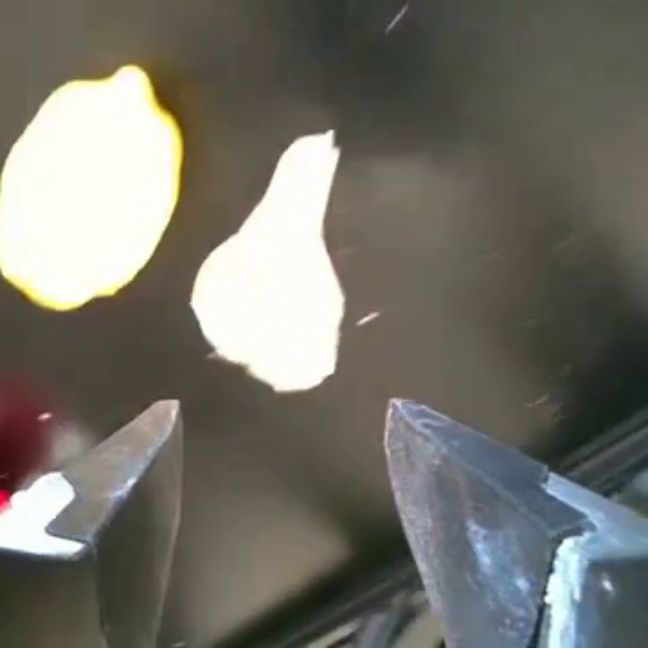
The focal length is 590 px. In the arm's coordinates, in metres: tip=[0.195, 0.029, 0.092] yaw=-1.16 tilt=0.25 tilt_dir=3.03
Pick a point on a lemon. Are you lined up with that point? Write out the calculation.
Lemon: at (87, 191)
Going straight down, the gripper lands at: (310, 216)
Error right in the image ≈ -0.058 m
Error up in the image ≈ 0.021 m
Image right, in the arm's axes = (cos(yaw), sin(yaw)) = (cos(-1.16), sin(-1.16)) = (0.399, -0.917)
Image up, in the arm's axes = (-sin(yaw), cos(yaw)) = (0.917, 0.399)
Move = error right · image right + error up · image up = -0.058 · (0.399, -0.917) + 0.021 · (0.917, 0.399) = (-0.004, 0.062) m
New position = tip + move = (0.195, 0.029) + (-0.004, 0.062) = (0.191, 0.091) m
Distance to move = √((-0.004)² + 0.062²) = 0.062 m
Lined up (within 0.02 m)? 0.062 ≥ 0.02, so no
